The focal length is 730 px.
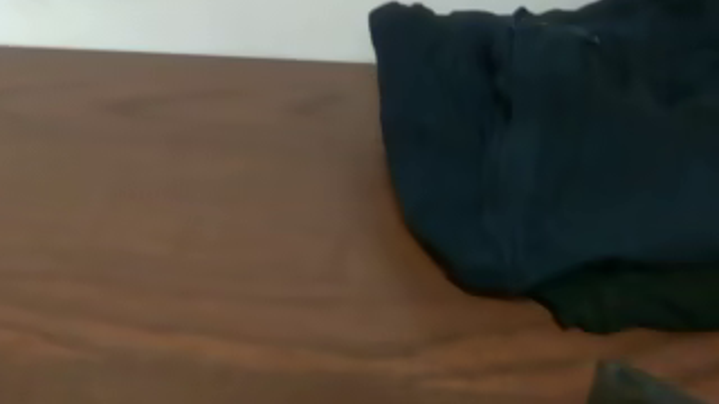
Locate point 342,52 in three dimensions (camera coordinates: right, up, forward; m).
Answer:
(-0.016, 0.125, 0.613)

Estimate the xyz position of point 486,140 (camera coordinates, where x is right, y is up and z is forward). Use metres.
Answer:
(0.068, 0.035, 0.423)

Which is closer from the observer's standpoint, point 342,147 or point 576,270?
point 576,270

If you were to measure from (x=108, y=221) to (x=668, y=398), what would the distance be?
1.172 feet

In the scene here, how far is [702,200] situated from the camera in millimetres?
390

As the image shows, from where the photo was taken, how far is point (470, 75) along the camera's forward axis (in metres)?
0.467

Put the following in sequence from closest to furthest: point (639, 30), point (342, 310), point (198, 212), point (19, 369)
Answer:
1. point (19, 369)
2. point (342, 310)
3. point (198, 212)
4. point (639, 30)

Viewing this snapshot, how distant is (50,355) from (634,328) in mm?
276

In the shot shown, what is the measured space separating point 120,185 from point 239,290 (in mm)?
119

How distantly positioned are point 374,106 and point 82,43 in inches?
10.13

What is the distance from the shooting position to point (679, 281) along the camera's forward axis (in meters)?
0.386

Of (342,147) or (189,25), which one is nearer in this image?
(342,147)

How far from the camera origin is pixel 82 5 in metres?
0.572

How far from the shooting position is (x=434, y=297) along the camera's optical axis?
383 millimetres

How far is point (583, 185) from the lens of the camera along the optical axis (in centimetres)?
38.9

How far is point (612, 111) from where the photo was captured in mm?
424

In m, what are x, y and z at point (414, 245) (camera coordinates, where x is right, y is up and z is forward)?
(0.028, -0.024, 0.417)

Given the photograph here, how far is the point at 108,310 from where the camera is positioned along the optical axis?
1.121ft

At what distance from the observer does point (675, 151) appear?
412mm

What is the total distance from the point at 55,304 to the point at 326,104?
0.895 feet

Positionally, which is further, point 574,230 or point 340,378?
point 574,230

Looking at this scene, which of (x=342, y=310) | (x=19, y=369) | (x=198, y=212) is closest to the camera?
(x=19, y=369)

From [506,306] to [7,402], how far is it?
240mm
